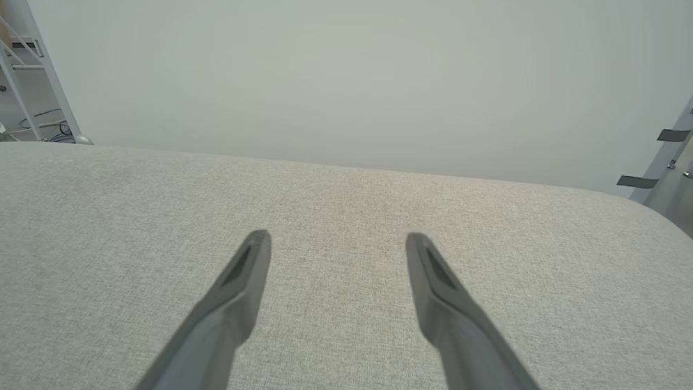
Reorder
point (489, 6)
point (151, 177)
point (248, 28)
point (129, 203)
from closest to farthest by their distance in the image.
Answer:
point (129, 203) < point (151, 177) < point (489, 6) < point (248, 28)

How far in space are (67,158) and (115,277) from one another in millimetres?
288

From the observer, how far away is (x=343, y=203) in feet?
1.256

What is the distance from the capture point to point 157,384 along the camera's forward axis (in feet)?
0.188

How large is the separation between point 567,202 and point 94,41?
2.786 ft

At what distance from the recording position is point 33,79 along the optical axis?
1921 mm

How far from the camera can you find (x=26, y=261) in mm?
276

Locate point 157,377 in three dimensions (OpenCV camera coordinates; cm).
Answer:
(-3.5, 3.3, 5.9)

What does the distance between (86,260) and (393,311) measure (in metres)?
0.268

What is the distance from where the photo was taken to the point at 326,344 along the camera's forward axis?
0.771ft

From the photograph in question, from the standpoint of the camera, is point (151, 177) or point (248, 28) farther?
point (248, 28)

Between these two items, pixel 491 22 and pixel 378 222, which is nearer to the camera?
pixel 378 222

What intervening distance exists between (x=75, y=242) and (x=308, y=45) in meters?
0.457

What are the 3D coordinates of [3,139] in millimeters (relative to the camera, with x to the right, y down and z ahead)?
(-1367, -225, 1244)

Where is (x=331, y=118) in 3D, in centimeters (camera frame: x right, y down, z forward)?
(-2.8, -14.5, 65.7)

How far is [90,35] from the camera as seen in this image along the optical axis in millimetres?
631

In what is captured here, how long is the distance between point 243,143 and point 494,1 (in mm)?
511

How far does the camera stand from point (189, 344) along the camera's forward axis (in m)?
0.066

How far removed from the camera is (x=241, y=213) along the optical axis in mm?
350

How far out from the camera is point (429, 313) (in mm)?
85

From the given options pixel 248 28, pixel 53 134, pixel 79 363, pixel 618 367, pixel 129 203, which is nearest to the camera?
pixel 79 363

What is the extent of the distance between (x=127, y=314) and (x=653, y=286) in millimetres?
451

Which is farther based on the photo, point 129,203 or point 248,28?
point 248,28
